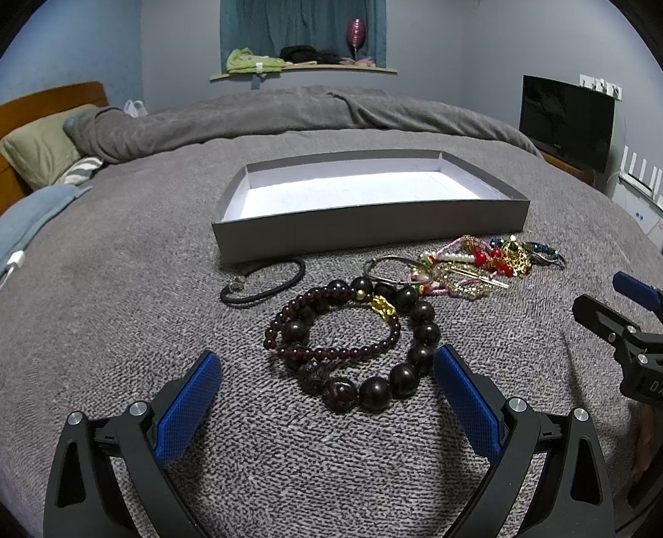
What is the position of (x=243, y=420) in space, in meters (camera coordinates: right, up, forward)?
(-0.037, -0.063, 0.094)

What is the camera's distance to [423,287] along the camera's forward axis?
0.523ft

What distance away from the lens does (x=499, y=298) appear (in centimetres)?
14.8

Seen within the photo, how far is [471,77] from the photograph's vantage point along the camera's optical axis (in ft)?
5.565

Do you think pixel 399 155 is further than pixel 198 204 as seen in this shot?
Yes

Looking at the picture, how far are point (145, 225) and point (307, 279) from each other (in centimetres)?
24.8

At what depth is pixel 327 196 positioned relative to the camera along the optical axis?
295 mm

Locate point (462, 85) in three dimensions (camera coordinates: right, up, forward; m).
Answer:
(1.267, 1.797, 1.883)

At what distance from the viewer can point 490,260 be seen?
0.177 meters

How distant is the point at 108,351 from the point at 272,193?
0.257 m

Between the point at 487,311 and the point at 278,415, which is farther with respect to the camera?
the point at 487,311

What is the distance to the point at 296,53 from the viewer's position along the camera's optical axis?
1708 mm

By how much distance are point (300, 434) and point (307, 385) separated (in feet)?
0.073

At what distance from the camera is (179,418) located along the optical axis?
66mm

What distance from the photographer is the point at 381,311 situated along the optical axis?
14.8 centimetres

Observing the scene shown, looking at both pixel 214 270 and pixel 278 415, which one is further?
pixel 214 270

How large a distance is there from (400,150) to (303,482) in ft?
1.262

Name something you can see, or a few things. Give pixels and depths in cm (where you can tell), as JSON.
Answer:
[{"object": "grey box", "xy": [371, 223], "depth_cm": 19.0}, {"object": "thin garnet-coloured strand", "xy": [328, 333]}, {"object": "plain metal bangle", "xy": [389, 269]}, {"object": "black cord bracelet", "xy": [264, 281]}, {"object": "large dark bead bracelet", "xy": [427, 334]}, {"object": "gold charm", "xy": [383, 308], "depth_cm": 14.9}]
